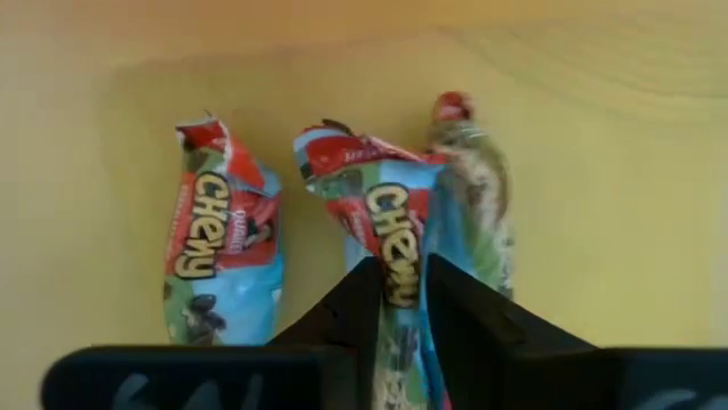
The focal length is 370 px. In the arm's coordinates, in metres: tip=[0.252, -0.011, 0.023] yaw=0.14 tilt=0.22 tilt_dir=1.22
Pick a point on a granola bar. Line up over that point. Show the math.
Granola bar: pixel (393, 223)
Where the gripper would land: (401, 268)
Offset right in the picture: about -0.004 m
Offset up in the picture: about 0.015 m
Picture right, in the arm's axes = (cos(yaw), sin(yaw)) = (cos(0.14), sin(0.14)) = (0.990, 0.140)
Picture up, in the arm's axes = (-sin(yaw), cos(yaw)) = (-0.140, 0.990)
Move = offset right * picture right + offset up * picture up = -0.004 * (0.990, 0.140) + 0.015 * (-0.140, 0.990) = (-0.006, 0.014) m
Target = tip + move = (0.252, -0.011) + (-0.006, 0.014) = (0.246, 0.003) m
Distance to move = sqrt((-0.006)^2 + 0.014^2) = 0.015 m
Lined up already (within 0.02 m)? 0.015 < 0.02, so yes
